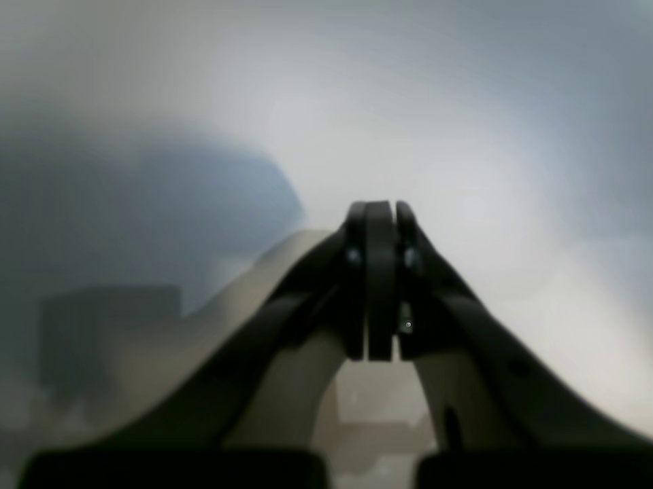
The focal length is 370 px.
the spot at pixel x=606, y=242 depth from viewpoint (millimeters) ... 141
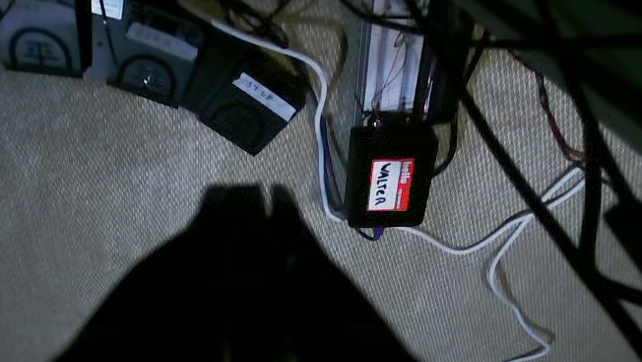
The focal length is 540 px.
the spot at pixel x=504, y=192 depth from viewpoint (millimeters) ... 891
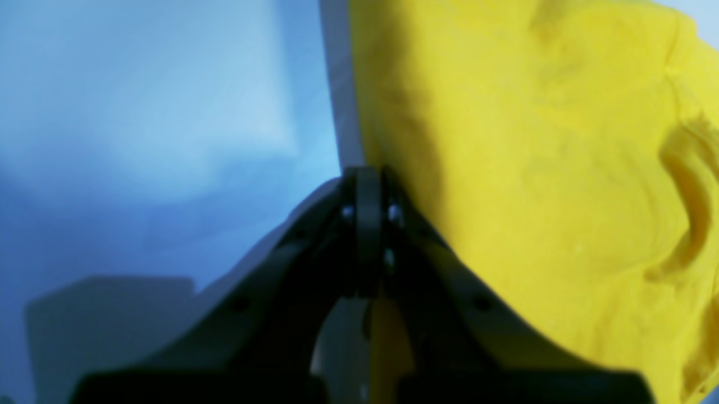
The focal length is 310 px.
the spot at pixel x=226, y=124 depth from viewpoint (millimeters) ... 111
